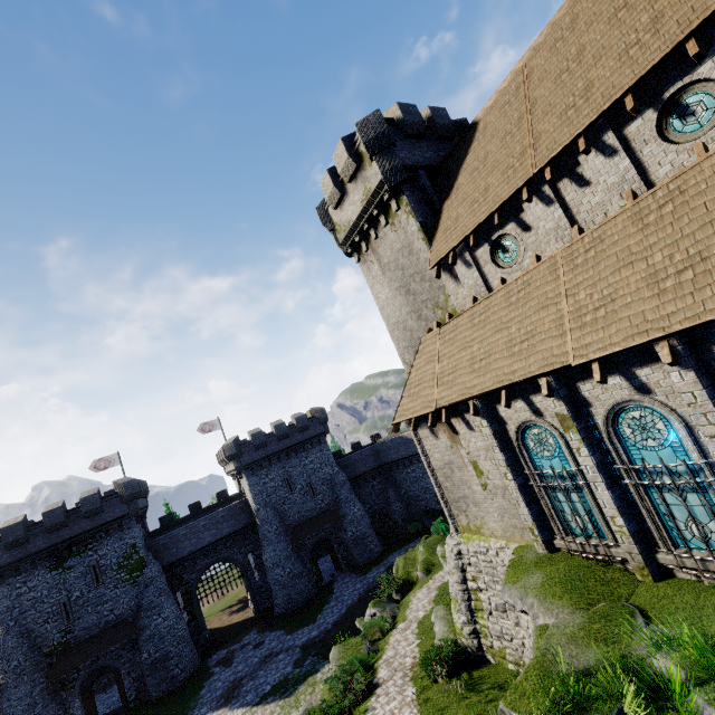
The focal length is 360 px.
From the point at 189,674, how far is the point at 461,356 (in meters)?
35.7

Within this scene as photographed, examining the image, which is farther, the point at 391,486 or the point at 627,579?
the point at 391,486

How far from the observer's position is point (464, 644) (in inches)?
601

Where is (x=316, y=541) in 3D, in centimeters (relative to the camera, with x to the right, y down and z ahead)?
(-443, 1997, 3884)

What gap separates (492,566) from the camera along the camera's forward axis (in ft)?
46.2

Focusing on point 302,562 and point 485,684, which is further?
point 302,562

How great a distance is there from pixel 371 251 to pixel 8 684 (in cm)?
3972

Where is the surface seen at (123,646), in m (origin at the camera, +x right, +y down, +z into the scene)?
(-18.58, 22.92, 28.38)

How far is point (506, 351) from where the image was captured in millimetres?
11711

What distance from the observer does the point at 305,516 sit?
38219 mm

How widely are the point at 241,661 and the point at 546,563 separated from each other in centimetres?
2908

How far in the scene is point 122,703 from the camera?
28797 mm

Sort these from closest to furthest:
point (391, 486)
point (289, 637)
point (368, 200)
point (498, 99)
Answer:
1. point (498, 99)
2. point (368, 200)
3. point (289, 637)
4. point (391, 486)

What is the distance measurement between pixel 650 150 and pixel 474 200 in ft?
20.0

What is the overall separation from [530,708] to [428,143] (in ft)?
72.0

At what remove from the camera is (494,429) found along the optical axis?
12.5m

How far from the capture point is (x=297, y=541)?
1426 inches

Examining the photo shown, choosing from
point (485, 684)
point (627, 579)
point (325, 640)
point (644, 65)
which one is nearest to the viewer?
point (644, 65)

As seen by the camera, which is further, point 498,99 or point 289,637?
point 289,637

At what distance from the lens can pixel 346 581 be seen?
35.3 meters

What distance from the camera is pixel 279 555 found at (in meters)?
35.2

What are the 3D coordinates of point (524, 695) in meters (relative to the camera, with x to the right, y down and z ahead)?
(3.47, 7.02, 7.43)

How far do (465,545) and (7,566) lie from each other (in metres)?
35.1
